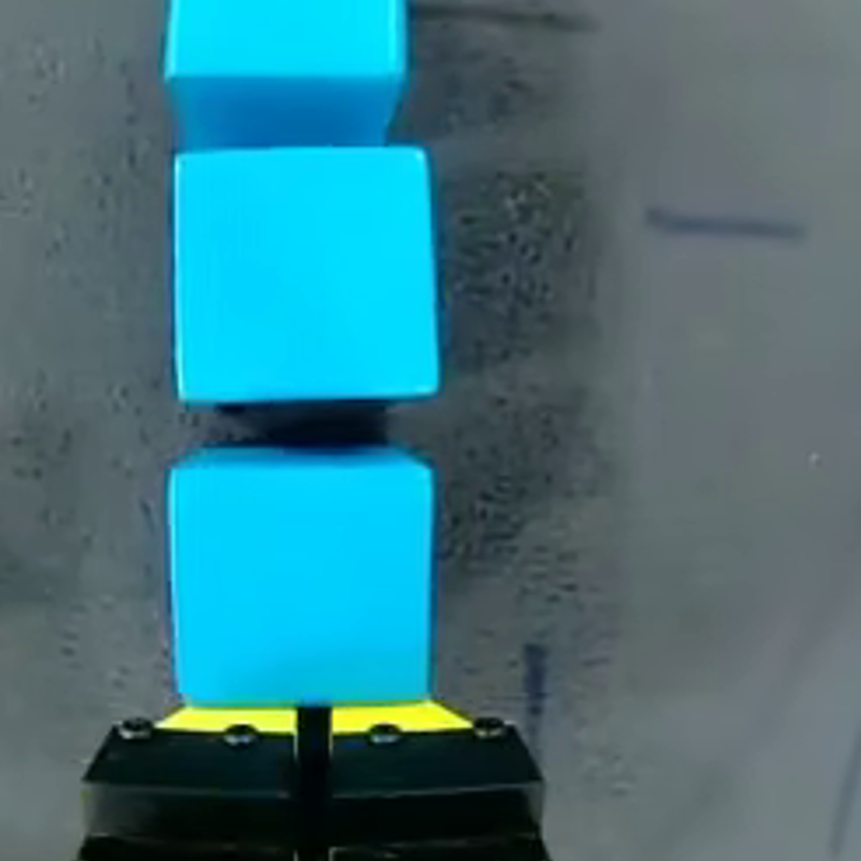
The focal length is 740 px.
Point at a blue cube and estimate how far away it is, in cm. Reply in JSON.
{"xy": [299, 551], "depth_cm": 8.3}
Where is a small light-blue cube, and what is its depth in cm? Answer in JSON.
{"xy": [299, 246], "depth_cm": 8.4}
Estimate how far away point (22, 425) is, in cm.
10.9
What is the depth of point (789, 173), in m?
0.118
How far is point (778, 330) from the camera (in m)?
0.118
